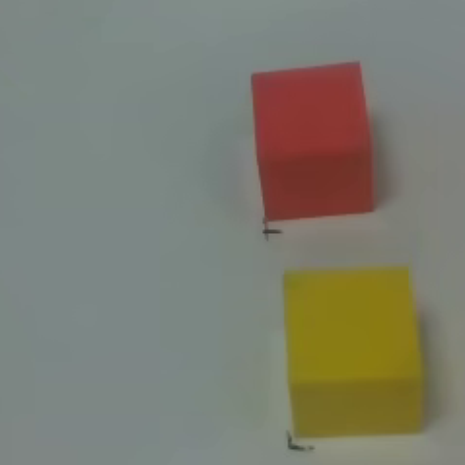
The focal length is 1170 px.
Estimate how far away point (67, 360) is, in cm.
41.1
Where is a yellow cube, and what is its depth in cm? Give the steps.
Position in the image: (351, 327)
Edges: (350, 268), (358, 433)
Size in pixels = √((358 − 350)² + (433 − 268)²) = 165 px
Actual size ≈ 5.2 cm
Depth = focal length × actual size ÷ size in pixels = 1170 × 5.2 ÷ 165 = 36.9 cm
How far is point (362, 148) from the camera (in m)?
0.402
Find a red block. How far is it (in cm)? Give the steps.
Position in the image: (312, 129)
Edges: (305, 69), (321, 214)
Size in pixels = √((321 − 305)² + (214 − 69)²) = 146 px
Actual size ≈ 5.3 cm
Depth = focal length × actual size ÷ size in pixels = 1170 × 5.3 ÷ 146 = 42.5 cm
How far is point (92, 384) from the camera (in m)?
0.403
